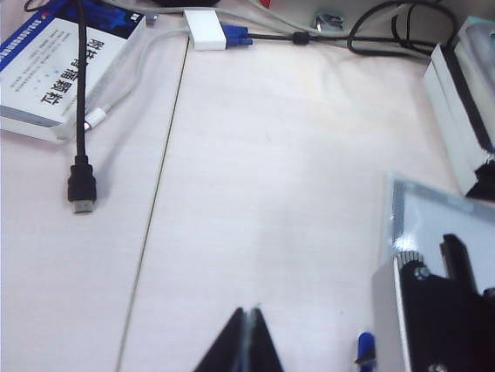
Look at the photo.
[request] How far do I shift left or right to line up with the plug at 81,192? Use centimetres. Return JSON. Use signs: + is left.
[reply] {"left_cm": 15.2}
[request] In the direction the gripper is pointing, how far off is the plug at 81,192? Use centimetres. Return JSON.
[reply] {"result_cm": 19.3}
